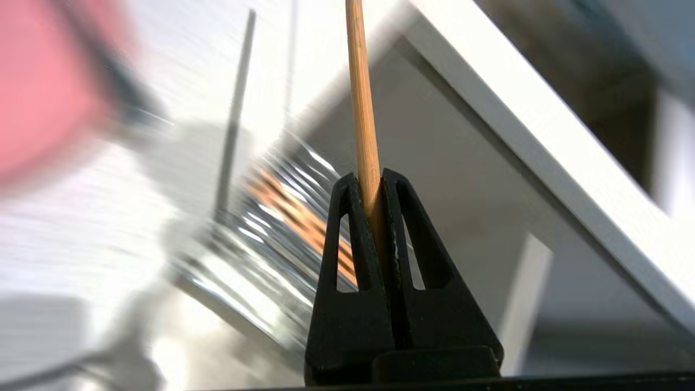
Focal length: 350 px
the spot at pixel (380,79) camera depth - 51.6 cm
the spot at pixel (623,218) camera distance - 45.1 cm
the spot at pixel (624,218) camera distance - 45.1 cm
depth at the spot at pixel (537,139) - 41.5 cm
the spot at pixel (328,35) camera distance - 32.9 cm
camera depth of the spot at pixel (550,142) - 42.1 cm
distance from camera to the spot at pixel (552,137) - 42.5 cm
